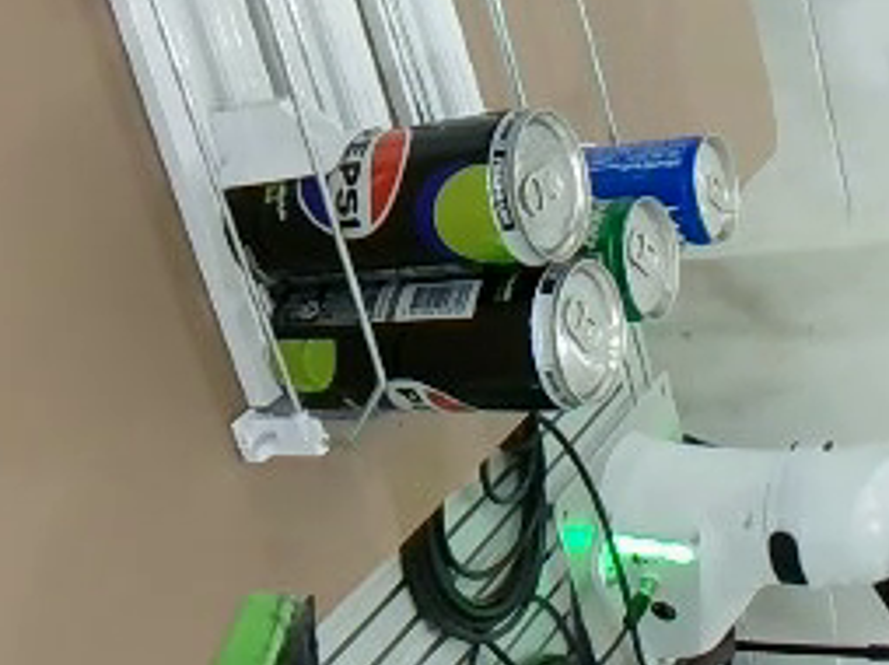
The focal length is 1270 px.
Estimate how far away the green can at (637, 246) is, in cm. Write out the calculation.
True span ≈ 4.9 cm
Edges: (611, 203), (671, 302)
Span in the image = √((671 − 611)² + (302 − 203)²) = 116 px
Depth = focal length × true span / span in the image = 1270 × 4.9 / 116 = 53.6 cm
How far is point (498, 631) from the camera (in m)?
0.884
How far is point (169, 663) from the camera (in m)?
0.461
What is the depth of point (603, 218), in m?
0.513
